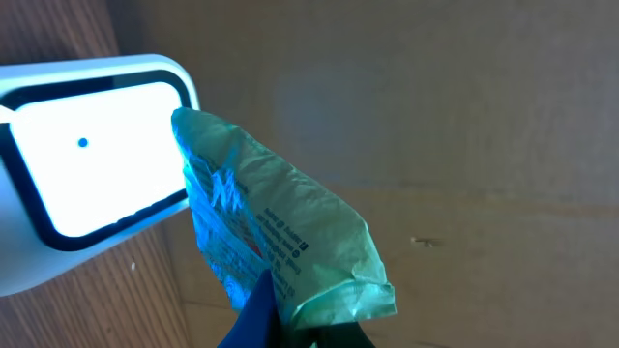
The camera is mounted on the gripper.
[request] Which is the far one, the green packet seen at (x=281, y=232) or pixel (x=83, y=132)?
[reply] pixel (x=83, y=132)
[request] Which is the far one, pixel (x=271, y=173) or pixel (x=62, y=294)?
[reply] pixel (x=62, y=294)
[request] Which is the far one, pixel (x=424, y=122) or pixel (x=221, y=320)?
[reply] pixel (x=221, y=320)
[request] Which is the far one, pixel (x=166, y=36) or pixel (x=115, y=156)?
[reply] pixel (x=166, y=36)
